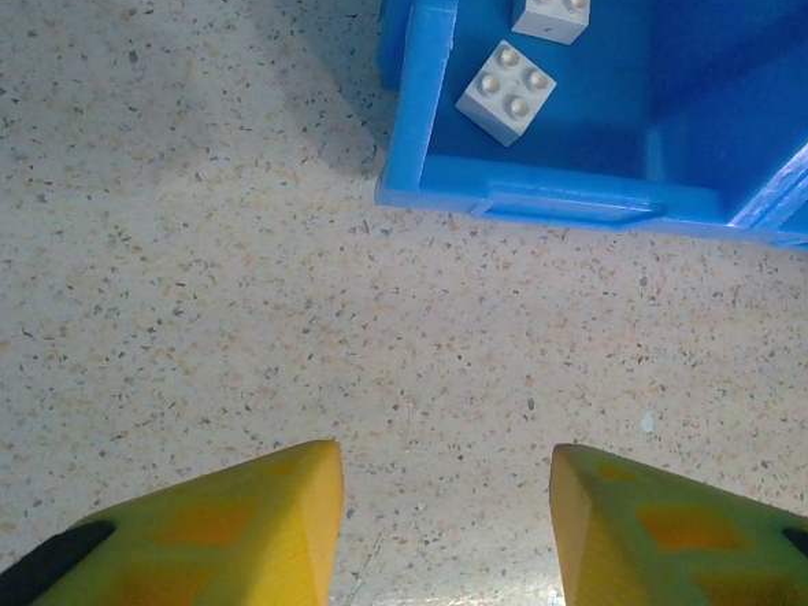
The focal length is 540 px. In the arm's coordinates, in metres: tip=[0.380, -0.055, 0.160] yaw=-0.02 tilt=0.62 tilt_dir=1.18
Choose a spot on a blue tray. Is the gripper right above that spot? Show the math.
Blue tray: at (710, 111)
Where the gripper would land: (363, 385)
Gap right in the picture ~ 0.140 m
Gap up in the picture ~ 0.119 m
Picture right, in the arm's axes = (cos(yaw), sin(yaw)) = (cos(-0.02), sin(-0.02)) = (1.000, -0.020)
Picture up, in the arm's axes = (-sin(yaw), cos(yaw)) = (0.020, 1.000)
Move = gap right * picture right + gap up * picture up = 0.140 * (1.000, -0.020) + 0.119 * (0.020, 1.000) = (0.142, 0.116) m
Target = tip + move = (0.380, -0.055) + (0.142, 0.116) = (0.522, 0.061) m
Length of the move = sqrt(0.142**2 + 0.116**2) = 0.183 m
Lined up (within 0.02 m)? 0.183 >= 0.02, so no
